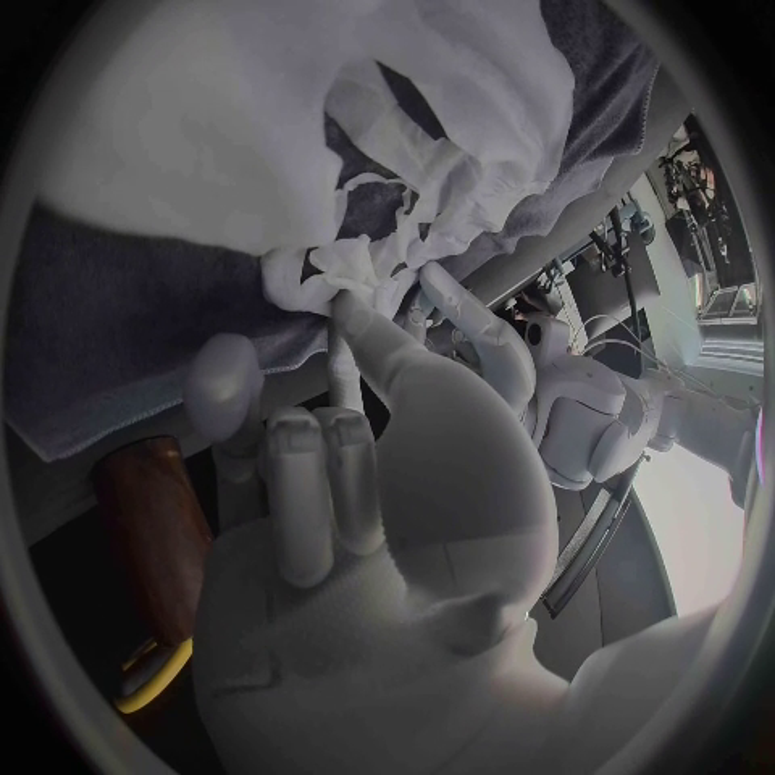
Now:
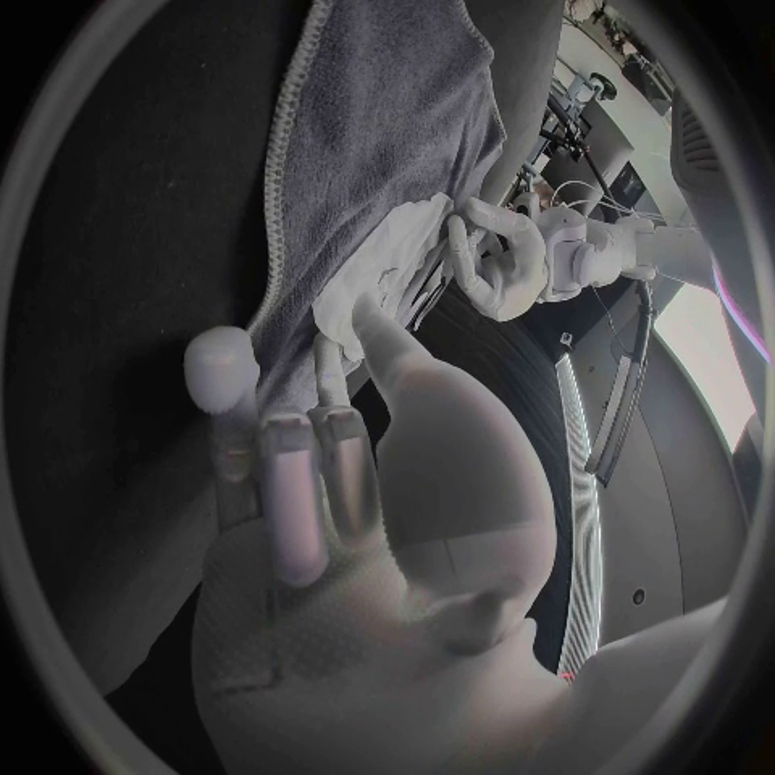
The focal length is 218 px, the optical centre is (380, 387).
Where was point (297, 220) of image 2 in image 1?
moved
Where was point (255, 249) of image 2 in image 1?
moved
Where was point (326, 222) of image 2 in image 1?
moved
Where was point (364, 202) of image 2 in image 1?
moved
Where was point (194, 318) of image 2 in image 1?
moved
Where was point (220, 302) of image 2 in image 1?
moved
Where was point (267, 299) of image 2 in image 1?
moved
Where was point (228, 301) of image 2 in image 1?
moved
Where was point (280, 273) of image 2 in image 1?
moved
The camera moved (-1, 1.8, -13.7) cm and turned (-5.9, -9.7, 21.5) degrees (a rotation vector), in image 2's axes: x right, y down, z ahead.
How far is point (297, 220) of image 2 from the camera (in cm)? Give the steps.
Match in image 1: it moved, so can't triangulate
Depth by eye ≈ 6.9 cm
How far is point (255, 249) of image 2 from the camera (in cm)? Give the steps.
Match in image 1: it moved, so can't triangulate
Depth by eye ≈ 6.9 cm
